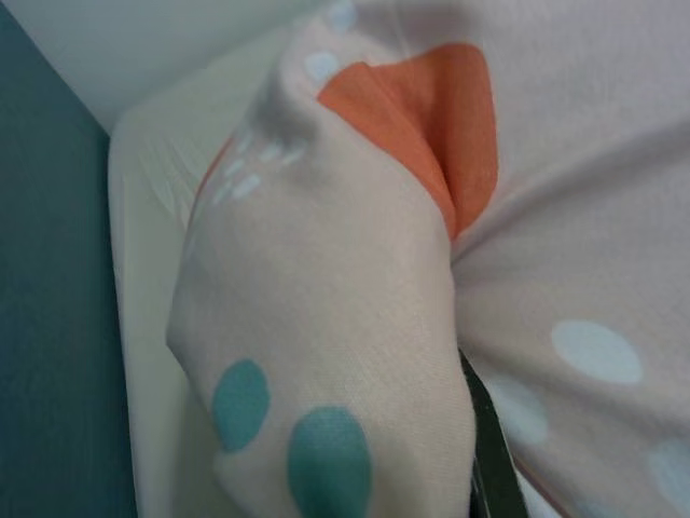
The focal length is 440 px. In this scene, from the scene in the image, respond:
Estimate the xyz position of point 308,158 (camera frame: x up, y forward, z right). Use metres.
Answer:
(0.023, 0.105, -0.010)

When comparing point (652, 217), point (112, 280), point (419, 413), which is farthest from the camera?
point (112, 280)

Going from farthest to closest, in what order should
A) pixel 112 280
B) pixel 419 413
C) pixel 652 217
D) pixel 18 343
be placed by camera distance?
1. pixel 112 280
2. pixel 18 343
3. pixel 652 217
4. pixel 419 413

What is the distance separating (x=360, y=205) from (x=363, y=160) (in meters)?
0.015

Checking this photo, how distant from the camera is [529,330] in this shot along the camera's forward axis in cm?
8.6

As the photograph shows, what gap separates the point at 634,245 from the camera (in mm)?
86

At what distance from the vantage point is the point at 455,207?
0.328 ft

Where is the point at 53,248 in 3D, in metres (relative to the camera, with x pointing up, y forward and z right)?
(0.007, 0.400, -0.272)

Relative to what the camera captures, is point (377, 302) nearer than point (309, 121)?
Yes

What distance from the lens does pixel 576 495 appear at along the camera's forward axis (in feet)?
0.244

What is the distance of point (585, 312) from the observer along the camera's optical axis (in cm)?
8.3

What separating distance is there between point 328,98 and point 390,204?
0.044 meters

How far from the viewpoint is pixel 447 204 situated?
0.311ft

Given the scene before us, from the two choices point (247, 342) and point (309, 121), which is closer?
point (247, 342)

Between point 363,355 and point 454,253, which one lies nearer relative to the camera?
point 363,355

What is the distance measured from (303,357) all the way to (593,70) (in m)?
0.093

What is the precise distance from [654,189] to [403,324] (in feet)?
0.207

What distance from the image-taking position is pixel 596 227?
0.091 meters

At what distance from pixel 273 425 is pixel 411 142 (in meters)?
0.068

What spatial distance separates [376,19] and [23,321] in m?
0.336

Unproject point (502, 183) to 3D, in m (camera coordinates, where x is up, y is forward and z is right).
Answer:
(0.017, 0.102, 0.036)

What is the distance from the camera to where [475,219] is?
0.101m

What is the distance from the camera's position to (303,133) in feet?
0.364
